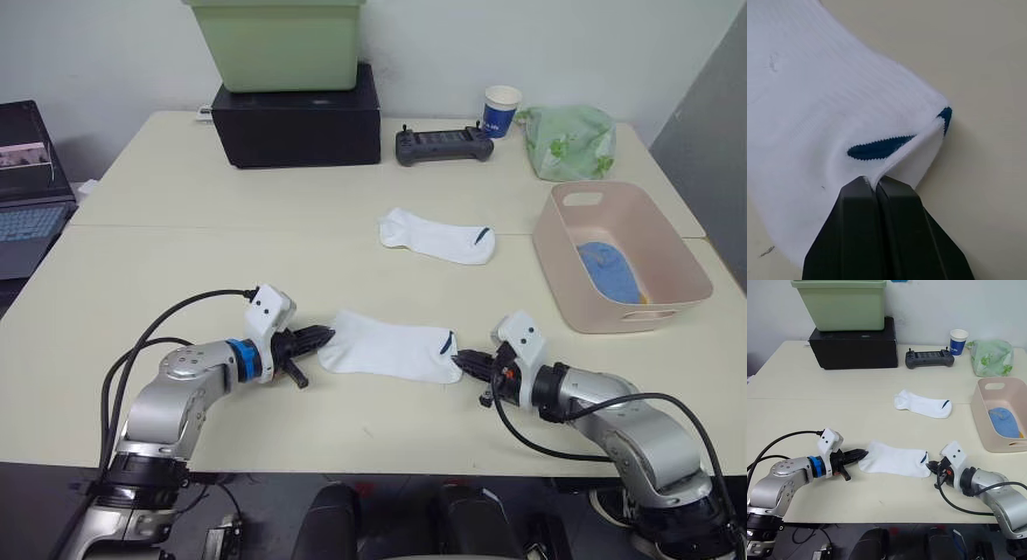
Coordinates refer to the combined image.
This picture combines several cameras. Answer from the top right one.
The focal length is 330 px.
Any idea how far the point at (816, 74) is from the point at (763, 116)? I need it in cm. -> Approximately 3.1 centimeters
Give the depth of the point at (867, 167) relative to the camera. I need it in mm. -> Approximately 108 millimeters
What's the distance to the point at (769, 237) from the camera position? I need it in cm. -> Approximately 10.8 centimeters
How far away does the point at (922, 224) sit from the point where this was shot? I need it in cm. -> Approximately 6.9 centimeters
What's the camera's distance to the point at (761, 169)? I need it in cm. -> Approximately 12.1 centimeters
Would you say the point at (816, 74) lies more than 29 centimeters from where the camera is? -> No
